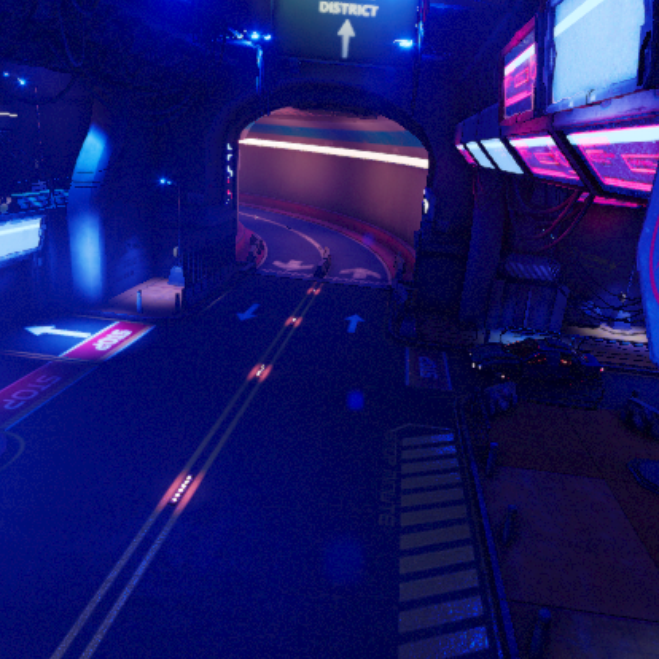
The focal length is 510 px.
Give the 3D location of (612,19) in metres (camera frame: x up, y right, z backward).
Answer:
(3.34, 3.05, -5.16)

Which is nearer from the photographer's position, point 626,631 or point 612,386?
point 626,631

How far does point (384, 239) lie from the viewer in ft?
158

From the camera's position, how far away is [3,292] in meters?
23.4

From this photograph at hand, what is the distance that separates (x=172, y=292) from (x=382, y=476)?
18716 millimetres

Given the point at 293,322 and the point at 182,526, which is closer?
the point at 182,526

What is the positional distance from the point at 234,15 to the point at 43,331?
1854 centimetres

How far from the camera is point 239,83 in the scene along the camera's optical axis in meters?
27.6

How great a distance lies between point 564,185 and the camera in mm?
10367

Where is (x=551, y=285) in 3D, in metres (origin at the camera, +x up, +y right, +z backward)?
(2.37, 11.96, -26.49)

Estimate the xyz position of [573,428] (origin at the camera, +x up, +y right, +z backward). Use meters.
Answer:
(-3.50, 8.69, -17.64)

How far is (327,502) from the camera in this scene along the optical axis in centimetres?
1362

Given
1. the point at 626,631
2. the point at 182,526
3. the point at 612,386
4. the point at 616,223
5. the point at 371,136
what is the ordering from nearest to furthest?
the point at 626,631 < the point at 182,526 < the point at 612,386 < the point at 616,223 < the point at 371,136

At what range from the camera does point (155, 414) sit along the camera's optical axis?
1716 cm

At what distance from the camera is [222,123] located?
29.9m

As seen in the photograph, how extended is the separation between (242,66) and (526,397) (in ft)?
72.8

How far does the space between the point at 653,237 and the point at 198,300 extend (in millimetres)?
25598

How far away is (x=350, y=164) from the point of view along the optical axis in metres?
55.1

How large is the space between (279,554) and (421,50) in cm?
1395

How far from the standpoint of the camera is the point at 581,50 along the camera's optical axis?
610cm

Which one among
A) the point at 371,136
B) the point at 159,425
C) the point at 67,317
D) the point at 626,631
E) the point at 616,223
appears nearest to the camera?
the point at 626,631

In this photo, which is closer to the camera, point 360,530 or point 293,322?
point 360,530

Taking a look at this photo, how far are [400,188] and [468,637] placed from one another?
132ft
